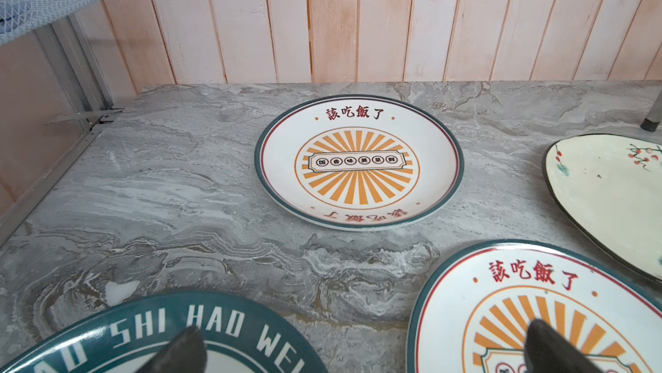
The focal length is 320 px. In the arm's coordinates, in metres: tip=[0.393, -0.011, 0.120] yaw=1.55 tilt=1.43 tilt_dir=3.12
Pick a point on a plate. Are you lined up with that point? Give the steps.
Plate: pixel (359, 162)
Spot straight below the gripper: below the picture
Error right in the picture ≈ 0.001 m
Error up in the picture ≈ 0.215 m
Picture right, in the arm's axes = (cos(yaw), sin(yaw)) = (cos(1.55), sin(1.55)) = (0.021, 1.000)
Picture up, in the arm's axes = (-sin(yaw), cos(yaw)) = (-1.000, 0.021)
Move = error right · picture right + error up · picture up = 0.001 · (0.021, 1.000) + 0.215 · (-1.000, 0.021) = (-0.215, 0.006) m
Goal = tip + move = (0.393, -0.011) + (-0.215, 0.006) = (0.178, -0.005) m
Distance to move = √((-0.215)² + 0.006²) = 0.215 m
Lined up (within 0.02 m)? 0.215 ≥ 0.02, so no
